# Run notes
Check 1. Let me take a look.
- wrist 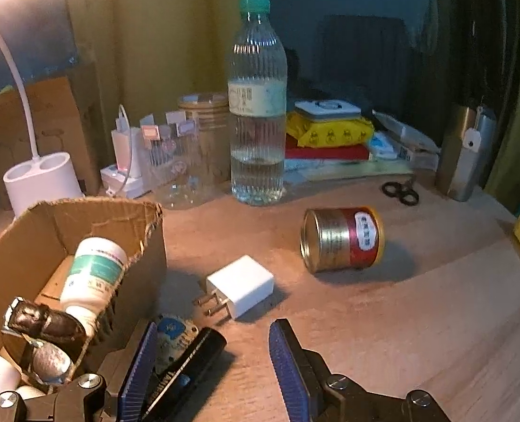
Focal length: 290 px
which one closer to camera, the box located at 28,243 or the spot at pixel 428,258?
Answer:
The box located at 28,243
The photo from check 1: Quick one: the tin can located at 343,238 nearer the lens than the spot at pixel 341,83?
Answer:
Yep
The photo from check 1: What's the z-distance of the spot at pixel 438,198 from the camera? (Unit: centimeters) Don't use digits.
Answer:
Forty centimetres
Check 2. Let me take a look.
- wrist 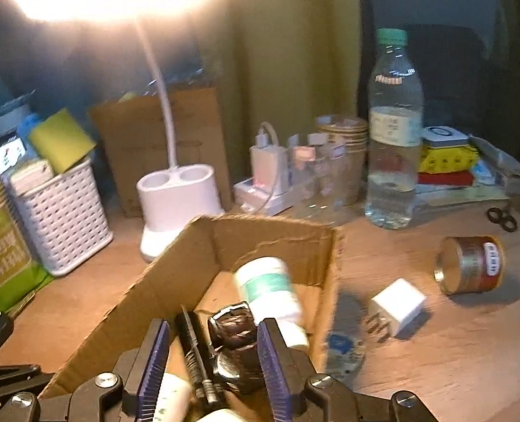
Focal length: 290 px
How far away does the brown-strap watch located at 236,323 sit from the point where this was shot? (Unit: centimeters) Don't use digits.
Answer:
Sixteen centimetres
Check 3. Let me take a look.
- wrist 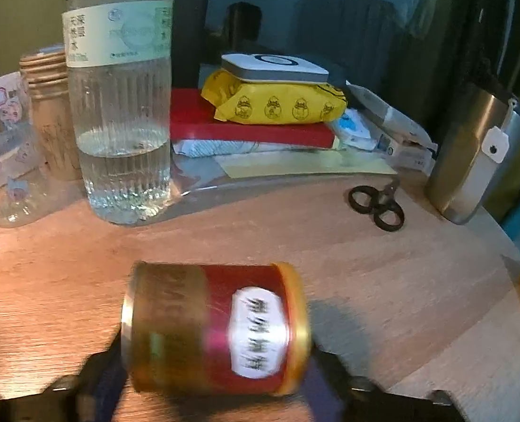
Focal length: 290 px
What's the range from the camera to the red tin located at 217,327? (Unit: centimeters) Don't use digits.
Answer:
Nine centimetres
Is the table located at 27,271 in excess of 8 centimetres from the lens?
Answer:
Yep
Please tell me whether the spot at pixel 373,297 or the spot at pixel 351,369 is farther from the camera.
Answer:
The spot at pixel 373,297
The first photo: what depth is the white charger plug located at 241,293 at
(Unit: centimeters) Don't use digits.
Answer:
Twenty centimetres
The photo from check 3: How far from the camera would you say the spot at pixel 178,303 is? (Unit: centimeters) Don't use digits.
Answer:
Nine centimetres
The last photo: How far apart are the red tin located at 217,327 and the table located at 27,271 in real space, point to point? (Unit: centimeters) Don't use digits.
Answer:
Fourteen centimetres
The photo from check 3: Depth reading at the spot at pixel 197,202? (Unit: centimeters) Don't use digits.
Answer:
Twenty-two centimetres
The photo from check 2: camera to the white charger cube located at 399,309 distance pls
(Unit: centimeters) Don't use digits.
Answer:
Twenty-one centimetres
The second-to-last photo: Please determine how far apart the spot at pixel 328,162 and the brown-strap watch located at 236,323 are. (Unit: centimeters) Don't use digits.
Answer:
Twenty-one centimetres
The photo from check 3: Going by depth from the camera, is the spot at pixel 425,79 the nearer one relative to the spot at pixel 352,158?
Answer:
Nope
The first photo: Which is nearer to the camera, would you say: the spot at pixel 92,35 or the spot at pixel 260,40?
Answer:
The spot at pixel 260,40
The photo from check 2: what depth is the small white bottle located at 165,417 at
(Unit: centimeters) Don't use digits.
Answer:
Thirteen centimetres
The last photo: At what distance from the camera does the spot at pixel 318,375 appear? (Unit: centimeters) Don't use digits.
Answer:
Eight centimetres
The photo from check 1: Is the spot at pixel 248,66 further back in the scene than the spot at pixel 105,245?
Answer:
Yep
